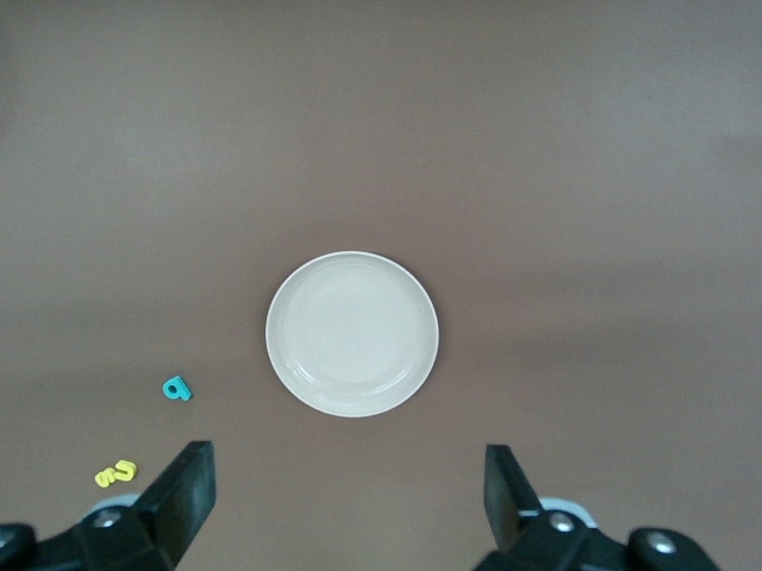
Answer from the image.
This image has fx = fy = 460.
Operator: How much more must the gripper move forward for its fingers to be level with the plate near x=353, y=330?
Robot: Approx. 382 millimeters.
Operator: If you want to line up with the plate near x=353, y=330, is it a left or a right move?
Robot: Left.
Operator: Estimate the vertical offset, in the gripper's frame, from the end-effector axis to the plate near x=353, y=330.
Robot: Down: 35 millimeters.
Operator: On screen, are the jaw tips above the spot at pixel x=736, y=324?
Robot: No.
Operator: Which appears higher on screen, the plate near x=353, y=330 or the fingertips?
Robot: The plate near x=353, y=330.
